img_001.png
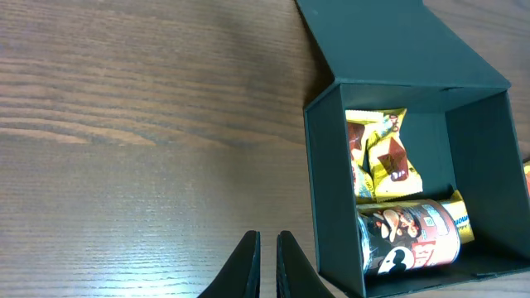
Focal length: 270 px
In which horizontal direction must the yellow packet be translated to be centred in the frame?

Left

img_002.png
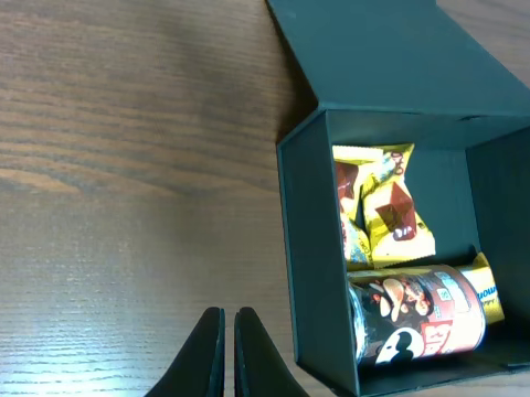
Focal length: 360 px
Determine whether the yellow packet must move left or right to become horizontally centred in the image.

Left

